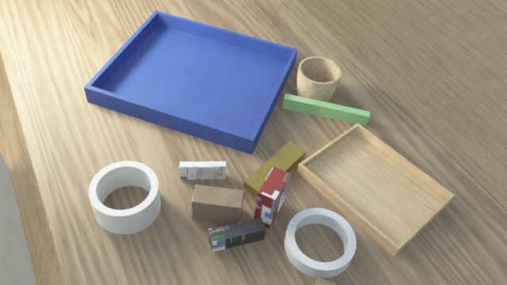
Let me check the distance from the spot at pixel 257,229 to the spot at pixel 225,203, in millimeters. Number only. 59
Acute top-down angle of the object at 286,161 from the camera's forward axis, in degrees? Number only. 35
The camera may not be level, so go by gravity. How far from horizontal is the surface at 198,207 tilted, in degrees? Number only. 90
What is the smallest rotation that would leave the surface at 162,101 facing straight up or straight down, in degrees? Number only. 0
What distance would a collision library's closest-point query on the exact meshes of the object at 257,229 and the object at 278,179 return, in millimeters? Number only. 4
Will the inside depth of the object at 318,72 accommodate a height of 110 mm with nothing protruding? No.
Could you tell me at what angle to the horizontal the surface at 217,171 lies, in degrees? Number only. 89
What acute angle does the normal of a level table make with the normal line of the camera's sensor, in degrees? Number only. 42
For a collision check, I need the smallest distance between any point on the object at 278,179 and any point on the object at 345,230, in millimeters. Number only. 23
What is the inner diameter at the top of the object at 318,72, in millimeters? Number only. 70
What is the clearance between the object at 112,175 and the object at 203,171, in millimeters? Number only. 41
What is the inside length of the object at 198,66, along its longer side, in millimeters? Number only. 296
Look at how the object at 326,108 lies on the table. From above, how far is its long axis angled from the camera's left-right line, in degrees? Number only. 13
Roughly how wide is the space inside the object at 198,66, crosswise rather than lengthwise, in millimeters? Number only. 250
